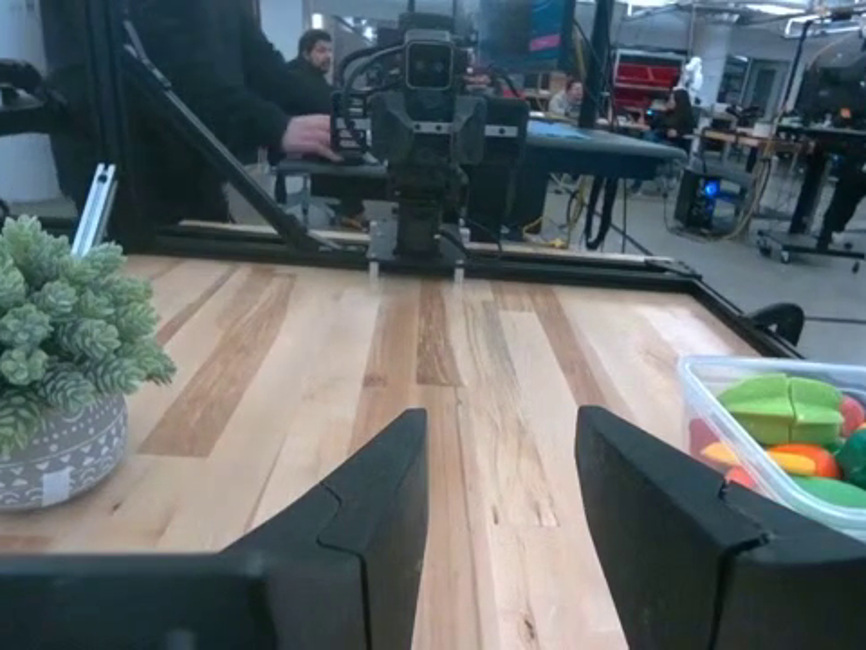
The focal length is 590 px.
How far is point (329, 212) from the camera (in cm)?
111.8
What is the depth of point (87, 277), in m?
0.31
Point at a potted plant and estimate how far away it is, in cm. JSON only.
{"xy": [15, 349], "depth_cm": 26.5}
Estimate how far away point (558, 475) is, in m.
0.39
